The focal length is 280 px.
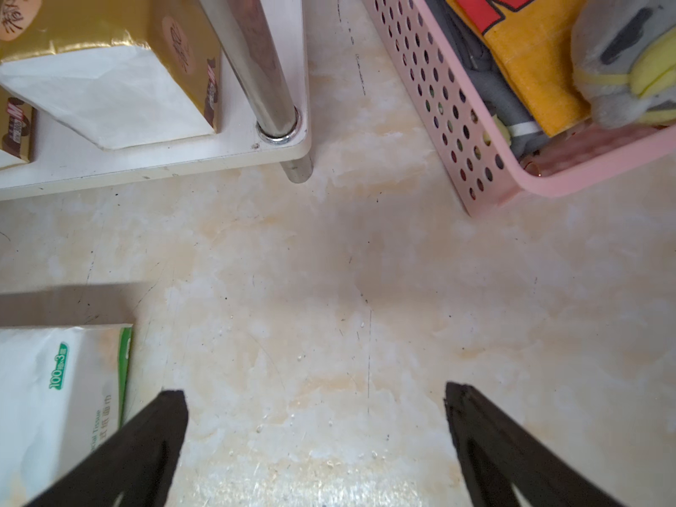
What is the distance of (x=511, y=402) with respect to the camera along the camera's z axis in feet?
0.685

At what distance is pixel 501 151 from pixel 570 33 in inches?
3.54

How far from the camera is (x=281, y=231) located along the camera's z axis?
242mm

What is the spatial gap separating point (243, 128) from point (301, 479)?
9.25 inches

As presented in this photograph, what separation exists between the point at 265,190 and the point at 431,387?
0.649 ft

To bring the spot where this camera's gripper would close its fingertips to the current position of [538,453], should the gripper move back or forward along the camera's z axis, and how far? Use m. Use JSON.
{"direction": "back", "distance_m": 0.025}

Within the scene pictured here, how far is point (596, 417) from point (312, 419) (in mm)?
190

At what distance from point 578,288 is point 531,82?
13.9 centimetres

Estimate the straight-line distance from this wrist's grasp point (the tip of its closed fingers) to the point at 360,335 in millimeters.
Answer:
129

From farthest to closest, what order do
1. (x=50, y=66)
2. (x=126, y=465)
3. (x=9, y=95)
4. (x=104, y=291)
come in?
1. (x=104, y=291)
2. (x=9, y=95)
3. (x=50, y=66)
4. (x=126, y=465)

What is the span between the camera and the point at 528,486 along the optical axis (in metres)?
0.069

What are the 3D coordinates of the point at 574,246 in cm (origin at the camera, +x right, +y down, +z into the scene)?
(17.4, -0.5, 22.7)

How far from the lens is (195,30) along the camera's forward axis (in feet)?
0.540

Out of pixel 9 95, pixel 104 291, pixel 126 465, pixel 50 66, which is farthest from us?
pixel 104 291

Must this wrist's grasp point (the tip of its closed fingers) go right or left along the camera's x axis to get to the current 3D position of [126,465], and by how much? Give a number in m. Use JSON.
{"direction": "left", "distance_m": 0.045}

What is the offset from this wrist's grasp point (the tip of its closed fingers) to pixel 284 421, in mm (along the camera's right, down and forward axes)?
(-33, 69, 117)

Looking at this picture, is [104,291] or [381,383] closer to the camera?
[381,383]

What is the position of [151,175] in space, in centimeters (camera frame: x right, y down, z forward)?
(-13.8, -5.3, 19.7)

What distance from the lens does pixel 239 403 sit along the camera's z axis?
0.216m

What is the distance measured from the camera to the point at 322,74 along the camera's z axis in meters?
0.270

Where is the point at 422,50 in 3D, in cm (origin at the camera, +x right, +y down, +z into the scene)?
(5.8, -13.2, 20.3)

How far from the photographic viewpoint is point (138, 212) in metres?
0.253

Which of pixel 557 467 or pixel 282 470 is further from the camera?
pixel 282 470

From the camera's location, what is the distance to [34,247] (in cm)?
25.2

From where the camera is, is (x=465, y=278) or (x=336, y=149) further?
(x=336, y=149)

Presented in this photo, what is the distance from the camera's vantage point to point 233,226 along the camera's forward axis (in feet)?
0.804

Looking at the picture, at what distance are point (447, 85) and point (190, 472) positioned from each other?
31.6cm
